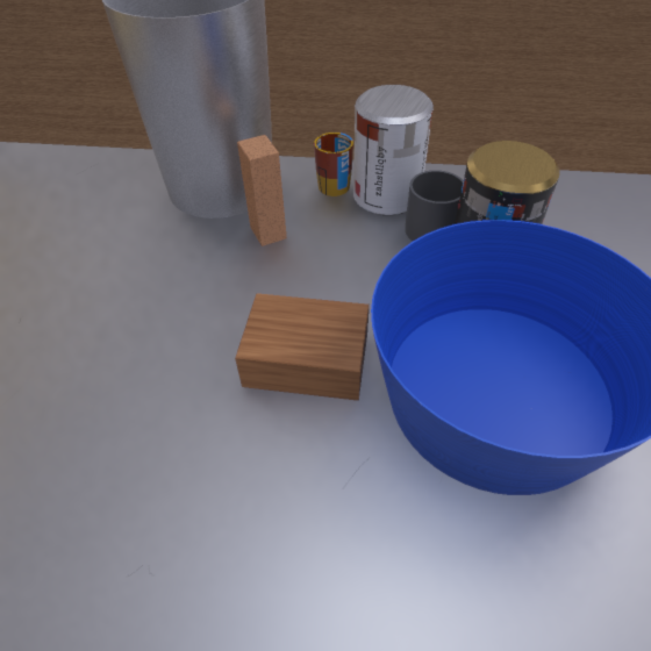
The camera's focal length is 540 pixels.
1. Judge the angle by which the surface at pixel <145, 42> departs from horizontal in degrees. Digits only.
88
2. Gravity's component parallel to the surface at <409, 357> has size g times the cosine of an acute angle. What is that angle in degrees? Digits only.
90
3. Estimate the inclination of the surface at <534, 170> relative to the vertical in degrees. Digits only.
90
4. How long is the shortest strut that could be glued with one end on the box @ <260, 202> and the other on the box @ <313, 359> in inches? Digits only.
4.1
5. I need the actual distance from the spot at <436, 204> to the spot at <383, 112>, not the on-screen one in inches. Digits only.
3.9
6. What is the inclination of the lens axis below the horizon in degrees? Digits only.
49
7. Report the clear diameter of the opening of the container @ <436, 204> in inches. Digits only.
2.0
